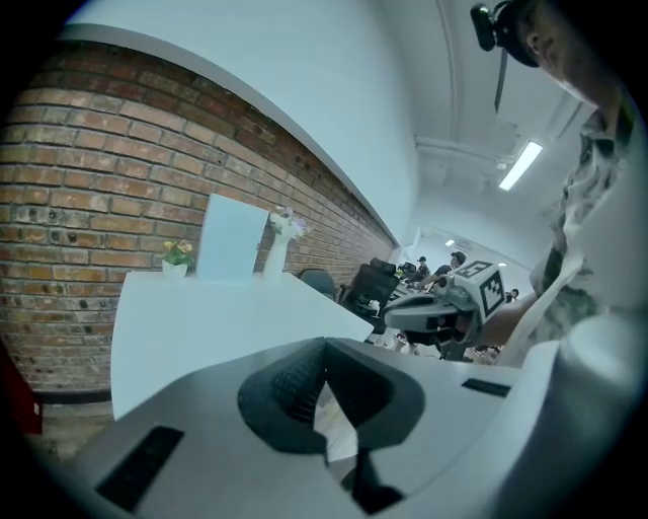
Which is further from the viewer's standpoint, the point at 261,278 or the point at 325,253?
the point at 325,253

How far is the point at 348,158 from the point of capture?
0.79m

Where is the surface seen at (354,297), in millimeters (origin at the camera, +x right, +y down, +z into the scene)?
(352, 432, 1734)

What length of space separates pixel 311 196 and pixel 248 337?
0.81 metres

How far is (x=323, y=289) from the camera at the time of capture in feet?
3.85

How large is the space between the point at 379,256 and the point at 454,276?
8.210ft

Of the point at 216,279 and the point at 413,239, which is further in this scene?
the point at 413,239

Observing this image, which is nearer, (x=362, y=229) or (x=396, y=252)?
(x=362, y=229)

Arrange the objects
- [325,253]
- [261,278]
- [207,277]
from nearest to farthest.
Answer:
[207,277] < [261,278] < [325,253]

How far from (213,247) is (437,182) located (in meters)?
4.37

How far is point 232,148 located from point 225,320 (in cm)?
62.1

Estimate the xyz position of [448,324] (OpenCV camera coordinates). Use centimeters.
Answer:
(18.9, 9.9, 18.7)

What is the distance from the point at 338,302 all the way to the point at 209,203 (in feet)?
4.67

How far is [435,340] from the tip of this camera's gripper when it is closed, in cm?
21.5

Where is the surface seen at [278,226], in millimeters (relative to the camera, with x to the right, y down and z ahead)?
(-207, -154, 668)

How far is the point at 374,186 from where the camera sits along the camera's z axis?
1.16 m

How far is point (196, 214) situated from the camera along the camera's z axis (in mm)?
464

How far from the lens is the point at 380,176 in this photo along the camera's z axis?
1.20m

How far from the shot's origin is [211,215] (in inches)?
17.83

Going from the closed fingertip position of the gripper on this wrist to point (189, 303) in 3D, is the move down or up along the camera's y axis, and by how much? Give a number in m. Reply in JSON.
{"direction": "down", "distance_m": 0.076}

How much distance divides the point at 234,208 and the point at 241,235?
0.12 metres

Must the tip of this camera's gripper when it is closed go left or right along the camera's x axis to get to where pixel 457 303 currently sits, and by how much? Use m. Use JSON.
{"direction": "right", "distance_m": 0.190}

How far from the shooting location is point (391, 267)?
186.3 cm

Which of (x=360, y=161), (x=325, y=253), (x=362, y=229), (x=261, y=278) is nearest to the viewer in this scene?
(x=261, y=278)

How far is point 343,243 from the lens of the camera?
1418 mm

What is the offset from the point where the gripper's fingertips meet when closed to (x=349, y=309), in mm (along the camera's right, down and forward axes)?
(244, 441, 1372)

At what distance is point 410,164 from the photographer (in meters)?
1.84
